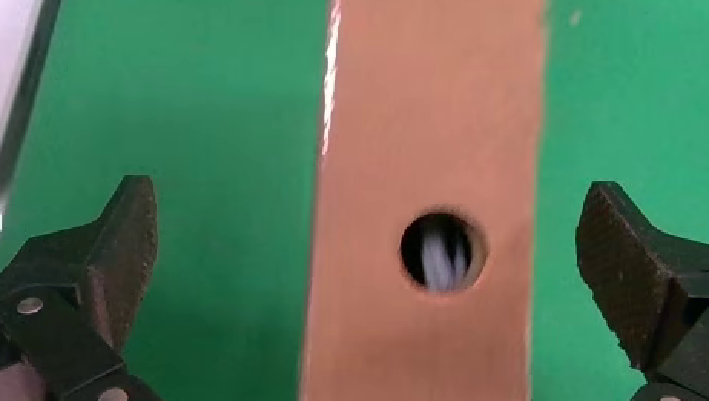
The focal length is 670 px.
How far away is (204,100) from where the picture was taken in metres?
0.407

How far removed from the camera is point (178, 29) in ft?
1.346

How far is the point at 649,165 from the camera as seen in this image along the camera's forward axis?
1.307ft

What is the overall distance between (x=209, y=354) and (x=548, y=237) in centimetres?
21.0

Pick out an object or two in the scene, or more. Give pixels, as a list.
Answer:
- box (425, 232)

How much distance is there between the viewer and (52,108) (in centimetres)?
40.9

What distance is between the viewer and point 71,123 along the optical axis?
0.408 meters

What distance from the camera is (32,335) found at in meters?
0.094

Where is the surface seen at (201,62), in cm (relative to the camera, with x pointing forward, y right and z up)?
(40.9, -9.5, 8.6)

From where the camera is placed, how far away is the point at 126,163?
0.405 meters

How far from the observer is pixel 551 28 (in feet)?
1.328

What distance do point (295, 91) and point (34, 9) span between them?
1.664 ft

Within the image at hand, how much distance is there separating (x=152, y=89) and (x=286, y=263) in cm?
13.6

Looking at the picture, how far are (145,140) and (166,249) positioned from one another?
0.068 m

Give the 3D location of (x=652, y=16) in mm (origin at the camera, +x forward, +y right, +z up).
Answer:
(404, 180, 112)
